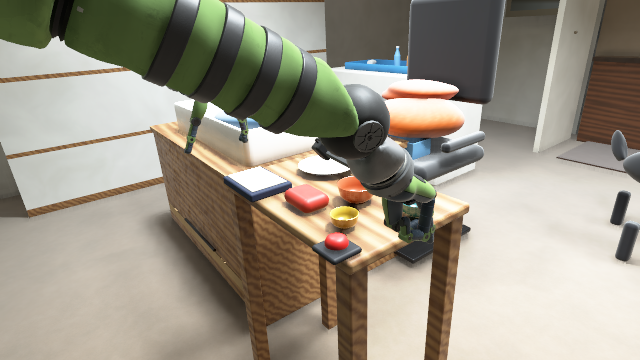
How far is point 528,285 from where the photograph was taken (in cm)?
180.2

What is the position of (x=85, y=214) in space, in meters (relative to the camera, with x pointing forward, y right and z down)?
(2.744, -1.722, 0.253)

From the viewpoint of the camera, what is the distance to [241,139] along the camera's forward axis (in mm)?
929

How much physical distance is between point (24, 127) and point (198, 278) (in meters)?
1.756

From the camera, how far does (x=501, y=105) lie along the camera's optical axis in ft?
15.078

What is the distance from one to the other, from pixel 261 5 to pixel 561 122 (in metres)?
3.077

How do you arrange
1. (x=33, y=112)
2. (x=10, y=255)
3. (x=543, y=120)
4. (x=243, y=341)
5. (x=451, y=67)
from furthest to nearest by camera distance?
(x=543, y=120)
(x=33, y=112)
(x=10, y=255)
(x=451, y=67)
(x=243, y=341)

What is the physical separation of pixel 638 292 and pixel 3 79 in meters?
3.792

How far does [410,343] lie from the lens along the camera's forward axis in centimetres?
150.9

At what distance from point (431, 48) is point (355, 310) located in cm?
172.8

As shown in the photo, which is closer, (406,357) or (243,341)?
(406,357)

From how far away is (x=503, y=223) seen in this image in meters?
2.355

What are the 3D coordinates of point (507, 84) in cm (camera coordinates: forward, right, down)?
(447.1, 224.3, -114.2)

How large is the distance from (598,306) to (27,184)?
3.517 meters

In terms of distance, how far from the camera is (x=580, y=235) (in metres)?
2.188

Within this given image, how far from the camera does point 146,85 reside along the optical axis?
2.959 meters

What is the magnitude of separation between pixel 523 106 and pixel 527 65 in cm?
46.2

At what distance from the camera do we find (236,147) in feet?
5.300

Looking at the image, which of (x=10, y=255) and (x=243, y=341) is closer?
(x=243, y=341)

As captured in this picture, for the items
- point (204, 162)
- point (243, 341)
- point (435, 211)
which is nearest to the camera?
point (435, 211)

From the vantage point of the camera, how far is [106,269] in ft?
6.837

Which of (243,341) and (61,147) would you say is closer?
(243,341)

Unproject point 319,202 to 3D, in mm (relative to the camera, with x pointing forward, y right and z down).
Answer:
(904, -1, 54)
